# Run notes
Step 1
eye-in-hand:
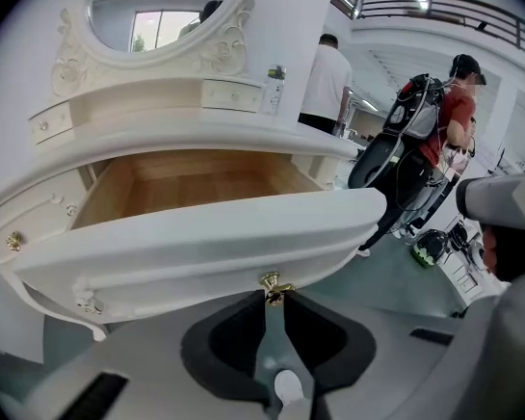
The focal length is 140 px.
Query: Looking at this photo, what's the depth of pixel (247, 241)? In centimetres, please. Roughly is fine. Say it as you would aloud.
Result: Ten centimetres.
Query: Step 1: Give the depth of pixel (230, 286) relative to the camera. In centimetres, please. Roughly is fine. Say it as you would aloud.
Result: Eleven centimetres.
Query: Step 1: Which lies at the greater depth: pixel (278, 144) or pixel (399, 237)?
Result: Pixel (399, 237).
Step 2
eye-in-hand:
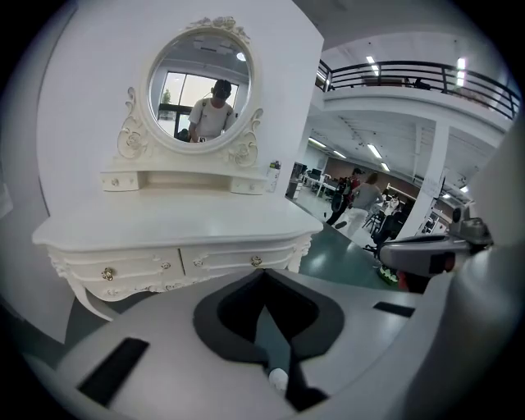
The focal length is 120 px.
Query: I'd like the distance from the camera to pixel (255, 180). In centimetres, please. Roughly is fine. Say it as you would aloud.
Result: Fifty-four centimetres.
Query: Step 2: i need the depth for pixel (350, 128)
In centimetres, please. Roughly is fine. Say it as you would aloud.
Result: Two hundred seventy-nine centimetres.
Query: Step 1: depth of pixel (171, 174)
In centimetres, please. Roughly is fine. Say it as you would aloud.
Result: Twenty-eight centimetres.
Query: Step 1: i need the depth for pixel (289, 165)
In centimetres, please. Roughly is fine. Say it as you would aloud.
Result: Twenty-seven centimetres.
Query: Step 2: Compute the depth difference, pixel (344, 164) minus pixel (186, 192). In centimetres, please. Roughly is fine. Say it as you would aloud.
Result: Four hundred thirty-eight centimetres.
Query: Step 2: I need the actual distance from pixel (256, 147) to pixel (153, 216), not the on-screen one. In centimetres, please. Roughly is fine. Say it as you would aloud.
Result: Fifty-three centimetres.
